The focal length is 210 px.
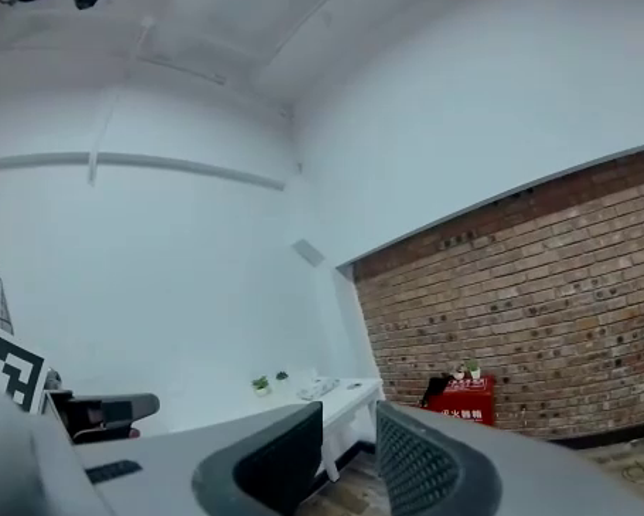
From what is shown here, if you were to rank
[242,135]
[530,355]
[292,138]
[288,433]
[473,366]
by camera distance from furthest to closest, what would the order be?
[292,138], [242,135], [473,366], [530,355], [288,433]

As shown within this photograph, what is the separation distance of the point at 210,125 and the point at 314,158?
756 mm

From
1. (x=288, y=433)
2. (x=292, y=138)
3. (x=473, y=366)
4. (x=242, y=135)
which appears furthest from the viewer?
(x=292, y=138)

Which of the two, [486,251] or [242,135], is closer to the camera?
[486,251]

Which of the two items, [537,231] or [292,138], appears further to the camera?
[292,138]

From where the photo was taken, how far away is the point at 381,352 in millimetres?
1305

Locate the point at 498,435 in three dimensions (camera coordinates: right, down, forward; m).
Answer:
(0.063, 0.062, 0.044)

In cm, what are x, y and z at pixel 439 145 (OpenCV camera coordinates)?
(56.4, -58.9, 94.3)

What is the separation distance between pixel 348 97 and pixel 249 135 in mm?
740

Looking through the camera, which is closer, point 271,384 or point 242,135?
point 271,384

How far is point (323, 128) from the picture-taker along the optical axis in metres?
1.547

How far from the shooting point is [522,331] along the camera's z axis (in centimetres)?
71.1

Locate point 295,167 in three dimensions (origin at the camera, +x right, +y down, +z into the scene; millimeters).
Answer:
(-218, -706, 1670)

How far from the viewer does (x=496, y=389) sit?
2.466 ft

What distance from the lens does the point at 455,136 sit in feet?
2.904

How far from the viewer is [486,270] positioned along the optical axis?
34.69 inches

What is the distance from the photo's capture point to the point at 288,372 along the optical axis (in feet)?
3.635

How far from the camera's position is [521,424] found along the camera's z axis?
0.604 m

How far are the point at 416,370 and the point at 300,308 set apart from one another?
838 millimetres

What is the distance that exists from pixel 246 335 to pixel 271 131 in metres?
1.520

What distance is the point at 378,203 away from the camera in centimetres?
119.5

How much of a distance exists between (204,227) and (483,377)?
168.5 centimetres

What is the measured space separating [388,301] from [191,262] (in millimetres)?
1142
